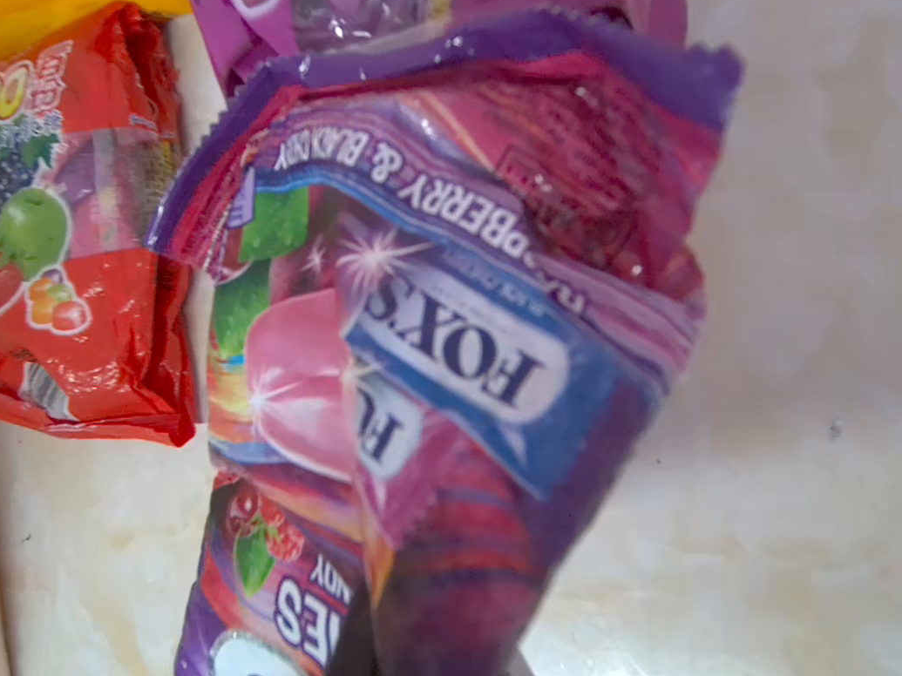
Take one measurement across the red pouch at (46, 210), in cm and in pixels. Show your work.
Real span ≈ 16.0 cm
Edge pixels: (38, 43), (58, 434)
Span in pixels = √((58 - 38)² + (434 - 43)²) = 392 px
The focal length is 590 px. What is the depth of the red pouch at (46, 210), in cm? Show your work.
Distance from the camera = focal length · real span / span in pixels = 590 · 16.0 / 392 = 24.1 cm
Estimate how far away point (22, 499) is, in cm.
30.9
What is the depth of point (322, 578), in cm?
10.7
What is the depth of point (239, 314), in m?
0.112
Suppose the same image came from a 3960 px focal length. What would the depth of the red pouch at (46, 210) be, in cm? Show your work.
Distance from the camera = focal length · real span / span in pixels = 3960 · 16.0 / 392 = 161.6 cm
